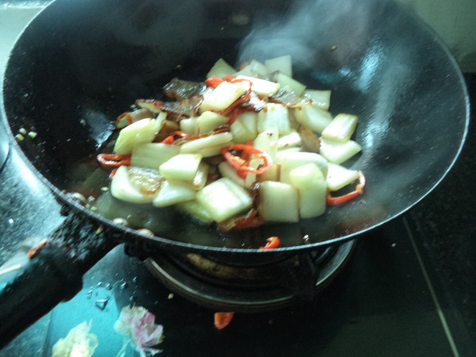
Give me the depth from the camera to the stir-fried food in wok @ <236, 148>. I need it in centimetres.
Estimated at 46.1 centimetres.
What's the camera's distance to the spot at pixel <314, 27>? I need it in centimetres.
The spot at pixel <314, 27> sits about 51.8 centimetres away.
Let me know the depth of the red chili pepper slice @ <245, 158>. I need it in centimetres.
That's 46.0 centimetres.
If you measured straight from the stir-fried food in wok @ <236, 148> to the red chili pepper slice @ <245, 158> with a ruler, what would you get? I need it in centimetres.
My estimate is 1.0 centimetres.
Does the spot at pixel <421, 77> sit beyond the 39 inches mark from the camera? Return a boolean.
False
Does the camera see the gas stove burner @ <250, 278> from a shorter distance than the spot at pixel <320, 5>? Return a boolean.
True
